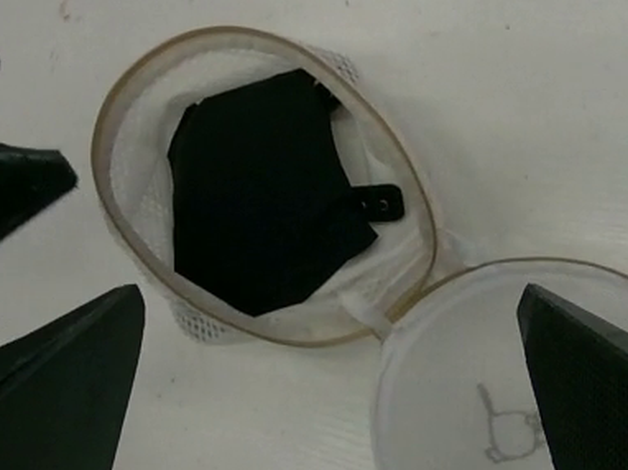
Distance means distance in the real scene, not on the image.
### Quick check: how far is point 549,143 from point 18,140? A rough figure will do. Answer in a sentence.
Taking depth into account, point 549,143 and point 18,140 are 428 mm apart.

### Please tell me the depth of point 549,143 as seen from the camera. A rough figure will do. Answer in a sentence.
The estimated depth of point 549,143 from the camera is 334 mm.

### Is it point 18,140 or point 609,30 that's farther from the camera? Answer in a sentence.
Comparing how far point 18,140 and point 609,30 are from the camera, the farther is point 18,140.

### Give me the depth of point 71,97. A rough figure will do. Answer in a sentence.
The depth of point 71,97 is 520 mm.

